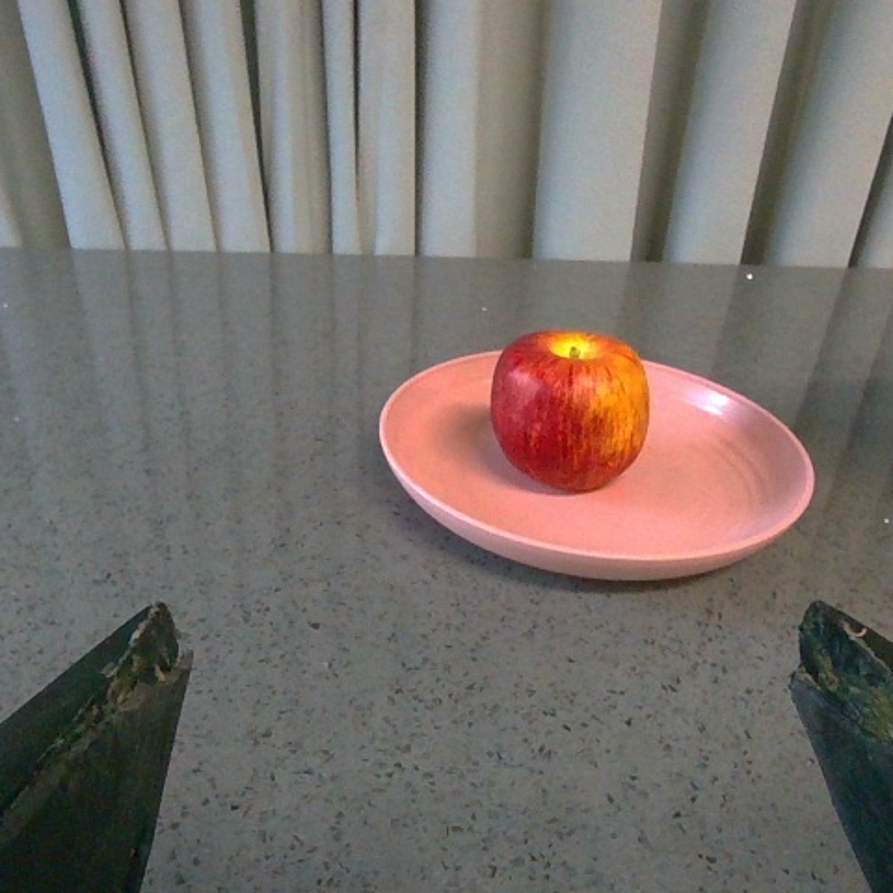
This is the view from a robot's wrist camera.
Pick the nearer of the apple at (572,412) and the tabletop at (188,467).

the apple

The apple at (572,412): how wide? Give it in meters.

approx. 0.068 m

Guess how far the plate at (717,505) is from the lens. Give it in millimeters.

approx. 332 mm

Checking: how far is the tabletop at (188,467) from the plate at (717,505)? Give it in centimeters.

approx. 24.9 cm

